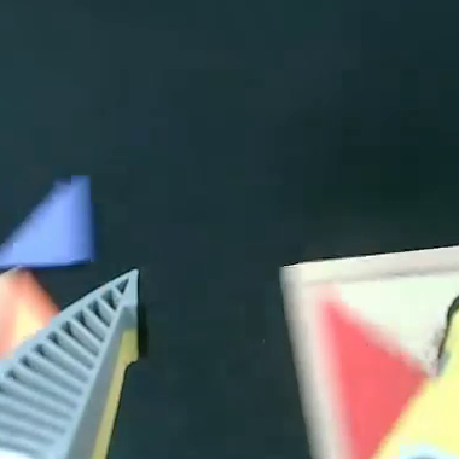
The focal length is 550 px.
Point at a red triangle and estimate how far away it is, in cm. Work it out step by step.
Position in the image: (376, 379)
Edges: (336, 390), (425, 374)
Size in the image = √((425 - 336)² + (390 - 374)²) = 90 px
Physical size ≈ 4.5 cm
Distance from the camera = focal length × physical size / size in the image = 550 × 4.5 / 90 = 27.5 cm
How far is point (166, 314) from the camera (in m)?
0.285
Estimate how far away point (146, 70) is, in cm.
30.9
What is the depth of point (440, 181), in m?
0.296
